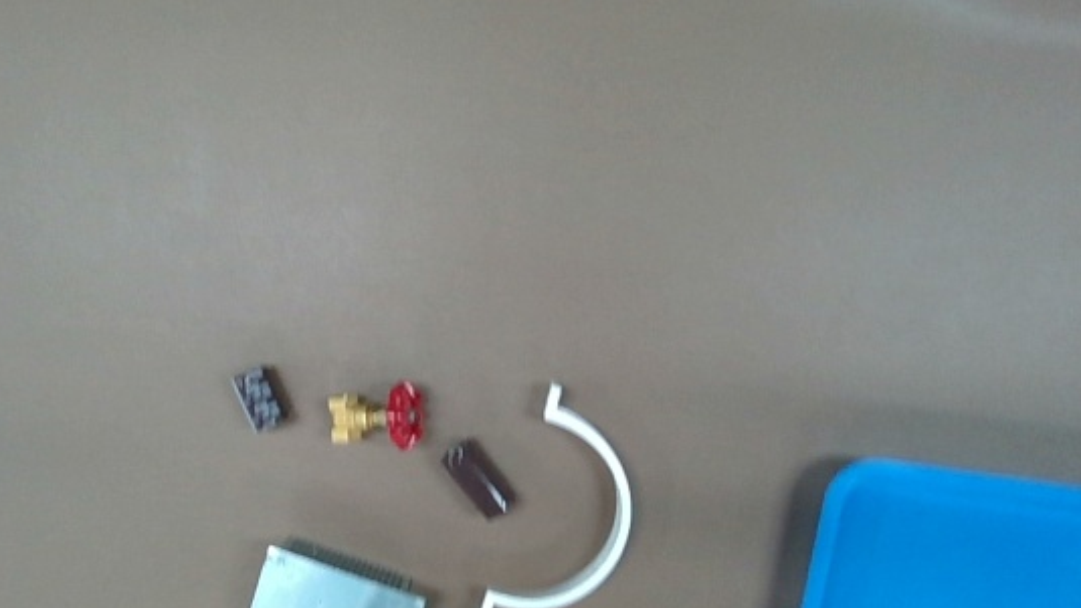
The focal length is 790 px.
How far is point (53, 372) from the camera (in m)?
0.644
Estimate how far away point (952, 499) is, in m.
0.612
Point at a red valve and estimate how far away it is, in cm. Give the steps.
Pixel: (405, 411)
Opposite edges: (405, 380), (405, 449)
Apparent span = 449 - 380 = 69 px
Physical span ≈ 5.2 cm
Depth = focal length * physical span / apparent span = 790 * 5.2 / 69 = 59.5 cm
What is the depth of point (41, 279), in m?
0.635
